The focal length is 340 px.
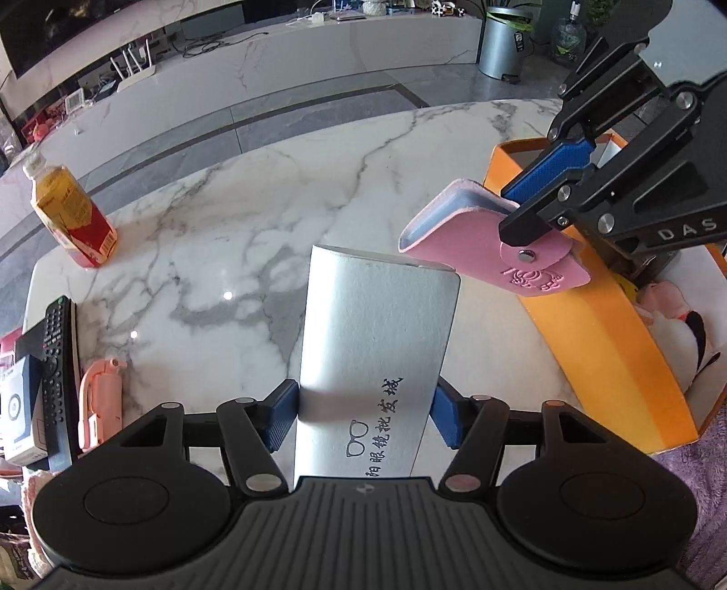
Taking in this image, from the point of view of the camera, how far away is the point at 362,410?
117 mm

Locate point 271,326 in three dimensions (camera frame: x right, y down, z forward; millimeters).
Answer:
(-85, 24, 299)

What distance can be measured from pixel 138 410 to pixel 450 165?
1.497ft

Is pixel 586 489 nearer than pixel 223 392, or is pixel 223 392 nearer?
pixel 586 489

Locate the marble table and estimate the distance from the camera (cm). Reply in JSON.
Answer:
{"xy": [273, 218], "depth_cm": 36.4}

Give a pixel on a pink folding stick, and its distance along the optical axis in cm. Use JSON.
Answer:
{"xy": [98, 404], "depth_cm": 22.7}

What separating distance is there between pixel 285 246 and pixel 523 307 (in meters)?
0.248

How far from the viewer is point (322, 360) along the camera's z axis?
0.113 meters

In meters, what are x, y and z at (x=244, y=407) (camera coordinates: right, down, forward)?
(-0.037, 0.033, 0.095)

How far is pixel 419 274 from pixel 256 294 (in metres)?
0.243

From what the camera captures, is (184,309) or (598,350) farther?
(184,309)

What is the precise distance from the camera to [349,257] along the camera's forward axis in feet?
0.340

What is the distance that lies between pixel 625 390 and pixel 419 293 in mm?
209

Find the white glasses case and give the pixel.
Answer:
(377, 359)

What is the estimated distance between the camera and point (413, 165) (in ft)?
1.326

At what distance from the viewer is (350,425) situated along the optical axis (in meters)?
0.119

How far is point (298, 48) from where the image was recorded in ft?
4.142

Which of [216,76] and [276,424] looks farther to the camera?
[216,76]

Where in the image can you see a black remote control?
(57,363)

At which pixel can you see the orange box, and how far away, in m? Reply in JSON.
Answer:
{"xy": [605, 327], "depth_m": 0.204}

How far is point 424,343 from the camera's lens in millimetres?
113

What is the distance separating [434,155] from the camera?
1.360 feet
